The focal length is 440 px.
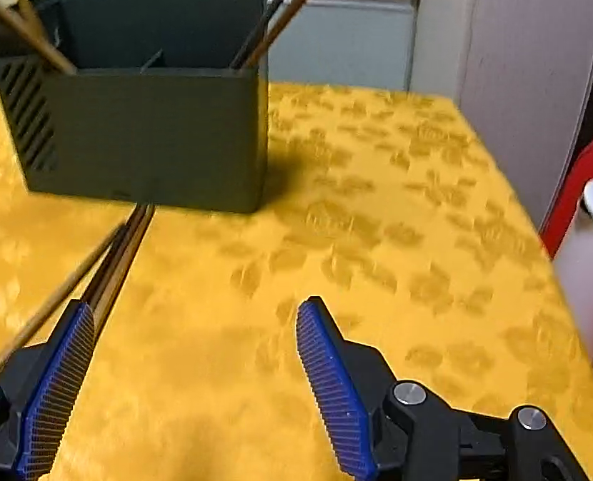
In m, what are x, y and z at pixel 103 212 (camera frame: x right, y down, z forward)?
(-0.152, -0.021, 0.324)

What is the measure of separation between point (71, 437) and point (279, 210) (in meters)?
0.222

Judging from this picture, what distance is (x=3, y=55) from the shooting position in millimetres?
253

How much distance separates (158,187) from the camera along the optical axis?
32.1cm

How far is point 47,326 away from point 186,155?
0.498ft

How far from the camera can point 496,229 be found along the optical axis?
34.1cm

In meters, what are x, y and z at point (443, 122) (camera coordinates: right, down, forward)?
(0.180, -0.134, 0.492)

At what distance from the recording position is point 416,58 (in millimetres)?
938

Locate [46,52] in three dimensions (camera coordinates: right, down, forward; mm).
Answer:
(-168, -130, 246)

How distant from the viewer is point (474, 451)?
75 millimetres

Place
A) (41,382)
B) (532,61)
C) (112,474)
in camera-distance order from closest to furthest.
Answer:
(41,382) → (112,474) → (532,61)

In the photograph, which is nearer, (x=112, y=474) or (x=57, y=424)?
(x=57, y=424)

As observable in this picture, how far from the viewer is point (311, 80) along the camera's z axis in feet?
3.273

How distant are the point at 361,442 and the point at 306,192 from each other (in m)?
0.298

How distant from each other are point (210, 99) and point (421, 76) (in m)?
0.788

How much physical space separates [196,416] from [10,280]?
166mm

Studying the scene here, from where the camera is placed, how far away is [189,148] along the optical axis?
297 mm

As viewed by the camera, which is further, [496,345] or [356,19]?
[356,19]

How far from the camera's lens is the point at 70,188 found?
33.0 centimetres

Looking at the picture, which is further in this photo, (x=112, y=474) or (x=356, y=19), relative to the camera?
(x=356, y=19)

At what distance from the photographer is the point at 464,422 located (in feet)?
0.273

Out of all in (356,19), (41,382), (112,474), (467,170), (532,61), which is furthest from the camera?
(356,19)

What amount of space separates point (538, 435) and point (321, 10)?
0.980 metres
